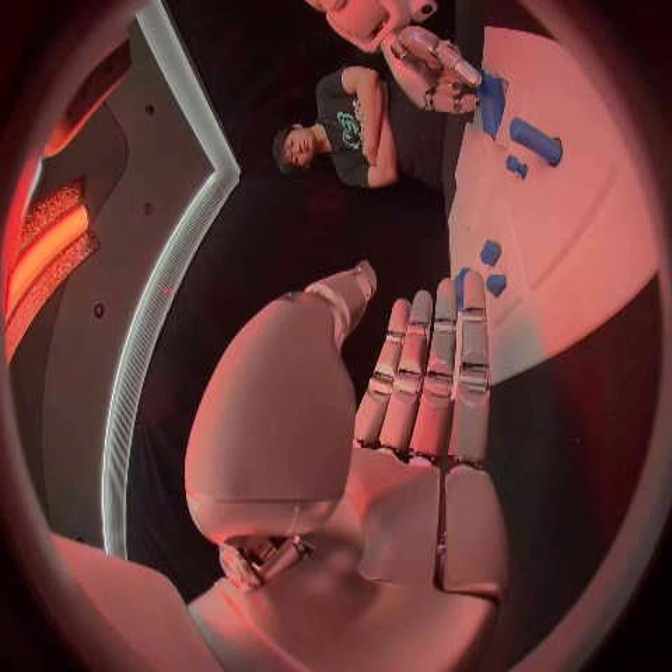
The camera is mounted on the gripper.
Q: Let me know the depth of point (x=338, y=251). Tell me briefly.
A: From the viewpoint of this photo, point (x=338, y=251) is 96.7 centimeters away.
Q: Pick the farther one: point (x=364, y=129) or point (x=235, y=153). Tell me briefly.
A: Seen from the camera, of point (x=364, y=129) and point (x=235, y=153) the further one is point (x=235, y=153).
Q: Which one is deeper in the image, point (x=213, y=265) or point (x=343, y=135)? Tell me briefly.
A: Comparing point (x=213, y=265) and point (x=343, y=135), the more distant object is point (x=213, y=265).
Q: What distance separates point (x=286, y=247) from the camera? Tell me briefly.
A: The z-distance from the camera to point (x=286, y=247) is 105.0 centimeters.
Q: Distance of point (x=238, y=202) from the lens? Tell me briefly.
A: Measured from the camera, point (x=238, y=202) is 129.7 centimeters away.
